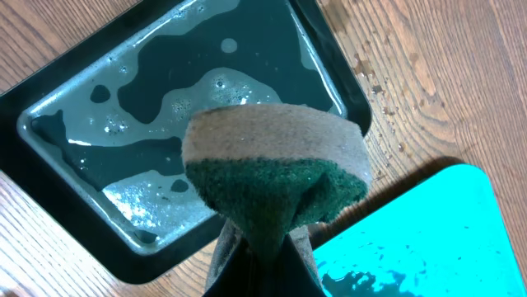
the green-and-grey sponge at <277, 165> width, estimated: 46 mm
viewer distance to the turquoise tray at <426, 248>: 327 mm
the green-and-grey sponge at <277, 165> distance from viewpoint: 69 mm
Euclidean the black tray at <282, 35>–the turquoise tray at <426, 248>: 303 mm
